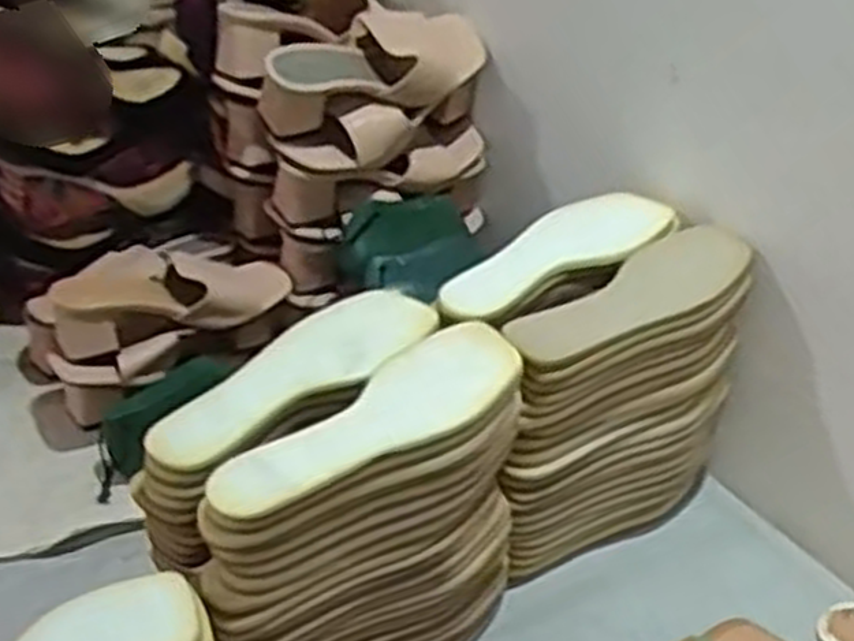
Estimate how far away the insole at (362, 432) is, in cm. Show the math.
Endpoints: (226, 517), (508, 342)
Real size ≈ 22.0 cm
Size in the image = √((508 - 226)² + (517 - 342)²) = 332 px
Focal length ≈ 1070 px
Depth = focal length · real size / size in the image = 1070 · 22.0 / 332 = 70.9 cm
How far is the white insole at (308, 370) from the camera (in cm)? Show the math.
Endpoints: (147, 461), (421, 302)
Real size ≈ 22.5 cm
Size in the image = √((421 - 147)² + (461 - 302)²) = 317 px
Depth = focal length · real size / size in the image = 1070 · 22.5 / 317 = 75.9 cm
